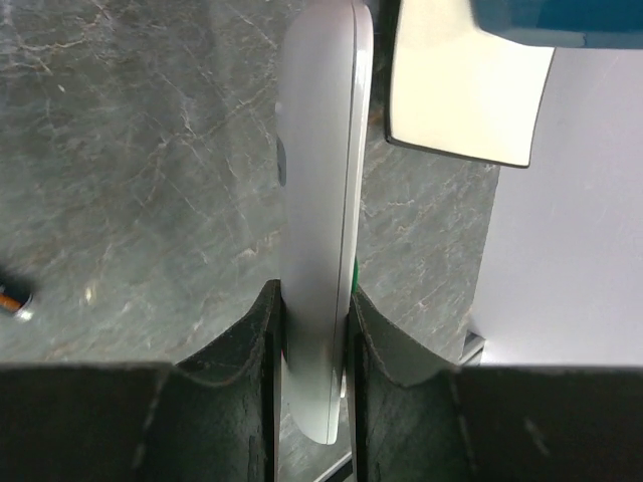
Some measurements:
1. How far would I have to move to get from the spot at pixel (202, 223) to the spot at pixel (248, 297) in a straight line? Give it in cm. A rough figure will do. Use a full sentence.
The distance separating the spot at pixel (202, 223) and the spot at pixel (248, 297) is roughly 5 centimeters.
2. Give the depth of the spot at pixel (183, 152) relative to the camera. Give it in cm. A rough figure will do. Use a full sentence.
The spot at pixel (183, 152) has a depth from the camera of 16 centimeters.
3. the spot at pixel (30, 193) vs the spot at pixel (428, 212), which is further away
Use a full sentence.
Of the spot at pixel (30, 193) and the spot at pixel (428, 212), the camera is farther from the spot at pixel (428, 212).
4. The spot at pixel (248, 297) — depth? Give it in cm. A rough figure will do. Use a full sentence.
Relative to the camera, the spot at pixel (248, 297) sits at a depth of 21 centimeters.
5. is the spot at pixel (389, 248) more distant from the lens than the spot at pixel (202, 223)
Yes
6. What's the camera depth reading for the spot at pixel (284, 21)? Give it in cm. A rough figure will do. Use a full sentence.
As far as I can tell, the spot at pixel (284, 21) is 17 centimeters from the camera.
